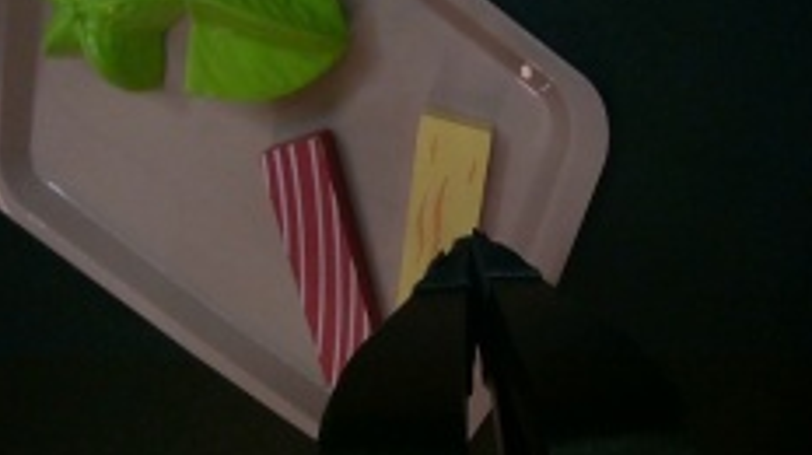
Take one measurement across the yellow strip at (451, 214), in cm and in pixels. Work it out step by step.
True size ≈ 2.6 cm
Edge pixels: (407, 209), (480, 218)
Size in pixels = √((480 − 407)² + (218 − 209)²) = 74 px
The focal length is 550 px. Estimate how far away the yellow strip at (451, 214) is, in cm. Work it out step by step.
Distance = focal length × true size ÷ size in pixels = 550 × 2.6 ÷ 74 = 19.3 cm
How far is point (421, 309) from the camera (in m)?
0.104
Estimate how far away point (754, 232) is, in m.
0.189
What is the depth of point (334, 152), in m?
0.201
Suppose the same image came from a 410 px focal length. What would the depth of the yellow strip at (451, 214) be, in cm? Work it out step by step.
Distance = focal length × true size ÷ size in pixels = 410 × 2.6 ÷ 74 = 14.4 cm
